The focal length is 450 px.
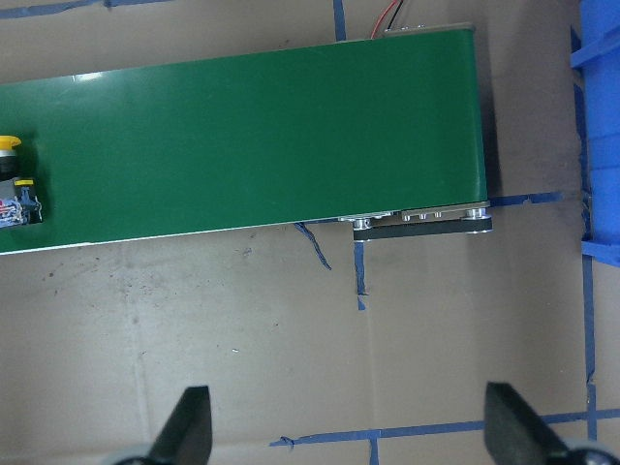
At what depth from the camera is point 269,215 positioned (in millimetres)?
400

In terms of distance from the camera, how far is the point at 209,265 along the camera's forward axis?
478mm

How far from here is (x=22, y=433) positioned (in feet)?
1.63

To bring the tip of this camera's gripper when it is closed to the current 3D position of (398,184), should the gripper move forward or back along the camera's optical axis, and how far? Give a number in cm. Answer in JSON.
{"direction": "forward", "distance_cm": 23.6}

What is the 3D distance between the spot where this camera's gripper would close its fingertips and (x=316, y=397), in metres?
0.35

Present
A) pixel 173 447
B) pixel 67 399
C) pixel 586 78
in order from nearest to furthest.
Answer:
pixel 173 447
pixel 586 78
pixel 67 399

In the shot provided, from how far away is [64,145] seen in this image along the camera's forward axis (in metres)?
0.40

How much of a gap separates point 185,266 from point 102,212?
4.23 inches

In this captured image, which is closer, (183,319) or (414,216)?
(414,216)

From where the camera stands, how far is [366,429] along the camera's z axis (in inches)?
19.27

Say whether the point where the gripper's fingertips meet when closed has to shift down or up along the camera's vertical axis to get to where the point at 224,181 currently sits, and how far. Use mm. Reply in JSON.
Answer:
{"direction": "up", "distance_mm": 103}

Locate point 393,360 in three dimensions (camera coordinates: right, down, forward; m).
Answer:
(0.084, 0.142, 0.483)

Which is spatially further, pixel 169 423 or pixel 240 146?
pixel 240 146

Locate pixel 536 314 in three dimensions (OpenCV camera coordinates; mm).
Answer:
(235, 91, 477)

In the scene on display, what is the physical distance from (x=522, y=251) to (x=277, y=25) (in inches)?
13.62

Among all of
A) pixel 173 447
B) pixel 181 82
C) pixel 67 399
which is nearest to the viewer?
pixel 173 447

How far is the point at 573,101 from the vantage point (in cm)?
45.7

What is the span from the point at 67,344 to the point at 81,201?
0.18m

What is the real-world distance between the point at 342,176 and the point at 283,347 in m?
0.20

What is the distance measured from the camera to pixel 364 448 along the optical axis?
491mm

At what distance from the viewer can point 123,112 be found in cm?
39.7

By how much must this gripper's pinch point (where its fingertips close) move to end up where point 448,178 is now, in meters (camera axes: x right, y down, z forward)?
(0.106, -0.105, 0.235)

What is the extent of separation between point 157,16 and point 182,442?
1.499 feet

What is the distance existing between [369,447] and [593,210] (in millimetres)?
345

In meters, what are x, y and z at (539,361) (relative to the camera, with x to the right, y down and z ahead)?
(0.240, 0.143, 0.481)

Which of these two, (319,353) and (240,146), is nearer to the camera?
(240,146)

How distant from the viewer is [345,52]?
1.272 feet
